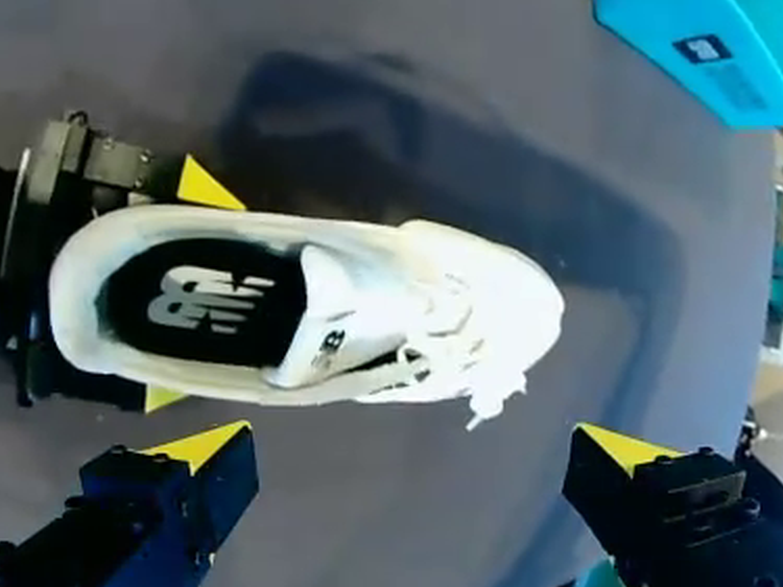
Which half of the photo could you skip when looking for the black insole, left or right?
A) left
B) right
B) right
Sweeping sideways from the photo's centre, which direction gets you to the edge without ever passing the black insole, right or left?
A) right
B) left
A) right
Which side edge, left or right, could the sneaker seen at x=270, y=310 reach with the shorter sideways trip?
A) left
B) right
A) left
